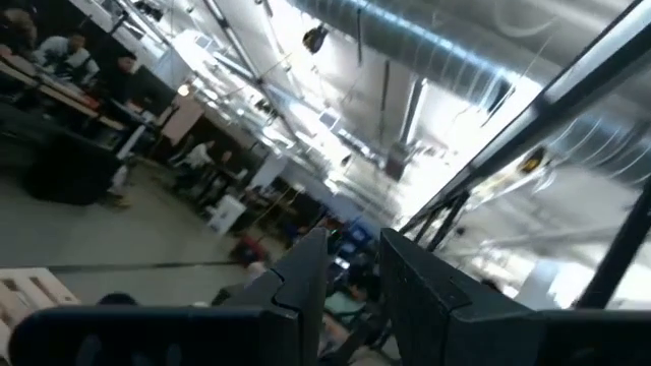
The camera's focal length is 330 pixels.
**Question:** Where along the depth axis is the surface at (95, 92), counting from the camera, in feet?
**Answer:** 11.6

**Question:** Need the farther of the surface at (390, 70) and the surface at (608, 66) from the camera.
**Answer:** surface at (390, 70)

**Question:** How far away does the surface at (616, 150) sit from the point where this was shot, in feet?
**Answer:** 7.0

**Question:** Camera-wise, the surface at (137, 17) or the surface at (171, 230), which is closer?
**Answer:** surface at (171, 230)

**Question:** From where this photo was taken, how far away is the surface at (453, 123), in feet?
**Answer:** 11.9

